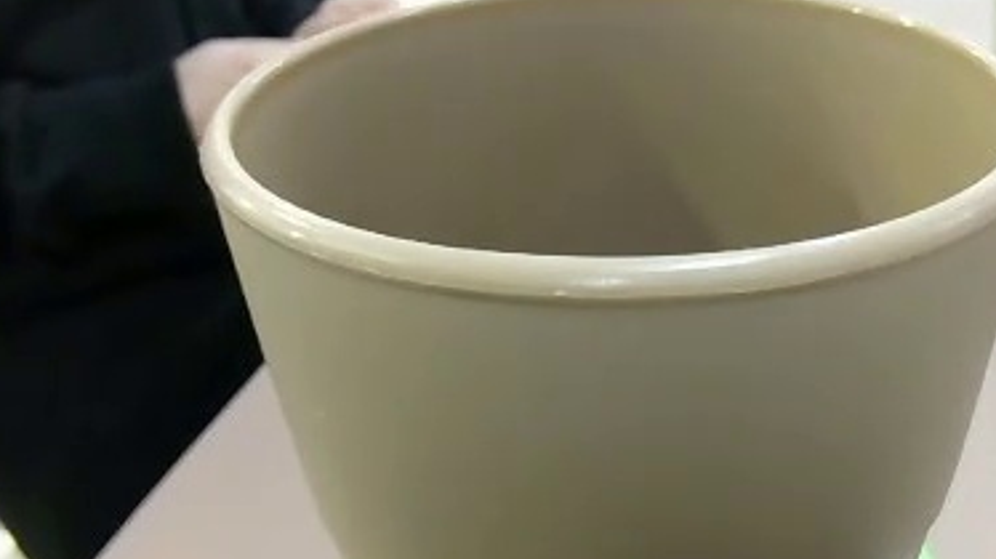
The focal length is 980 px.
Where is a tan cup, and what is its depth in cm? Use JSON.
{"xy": [627, 272], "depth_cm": 6.0}
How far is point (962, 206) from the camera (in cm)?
6.6
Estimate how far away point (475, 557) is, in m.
0.075
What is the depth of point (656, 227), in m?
0.133
